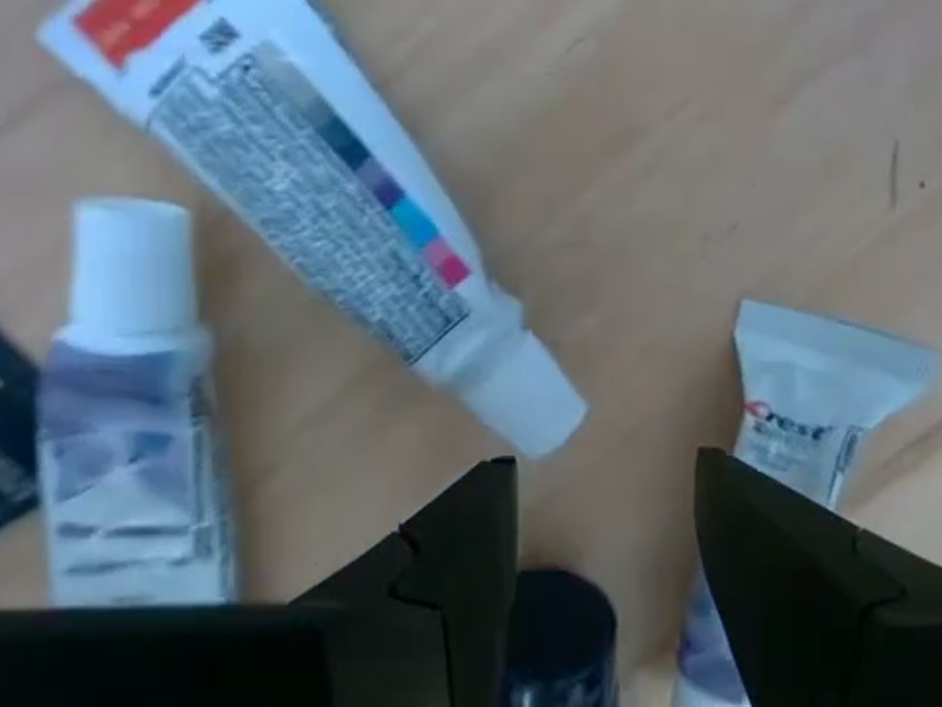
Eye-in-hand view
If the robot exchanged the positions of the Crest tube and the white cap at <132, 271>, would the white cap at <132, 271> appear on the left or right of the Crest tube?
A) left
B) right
B
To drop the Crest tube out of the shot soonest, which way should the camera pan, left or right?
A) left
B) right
A
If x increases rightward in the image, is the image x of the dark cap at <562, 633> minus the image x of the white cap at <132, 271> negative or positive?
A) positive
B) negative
A
